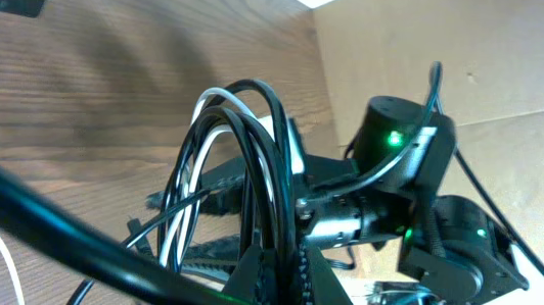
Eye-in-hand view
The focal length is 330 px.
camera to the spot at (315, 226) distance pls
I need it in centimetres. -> 24.1
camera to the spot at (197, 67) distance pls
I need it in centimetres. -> 49.1
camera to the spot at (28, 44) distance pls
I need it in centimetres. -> 30.0
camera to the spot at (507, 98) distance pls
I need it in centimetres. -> 74.0
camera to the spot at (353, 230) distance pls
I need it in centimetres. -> 25.3
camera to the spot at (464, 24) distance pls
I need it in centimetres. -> 75.8
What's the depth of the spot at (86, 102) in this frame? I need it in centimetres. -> 33.8
